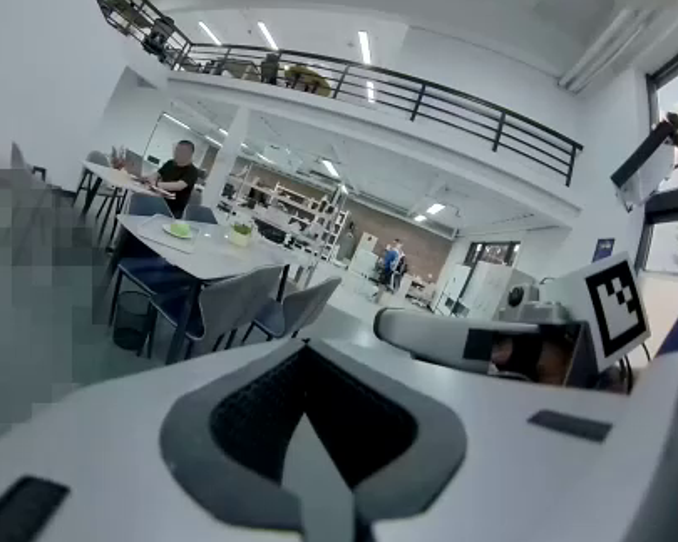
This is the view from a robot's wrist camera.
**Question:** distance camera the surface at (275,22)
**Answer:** 4.33 metres

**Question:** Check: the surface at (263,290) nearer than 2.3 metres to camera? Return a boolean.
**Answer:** true

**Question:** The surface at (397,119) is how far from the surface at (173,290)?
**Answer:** 3.23 metres

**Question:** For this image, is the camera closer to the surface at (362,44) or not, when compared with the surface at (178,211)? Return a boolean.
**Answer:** false

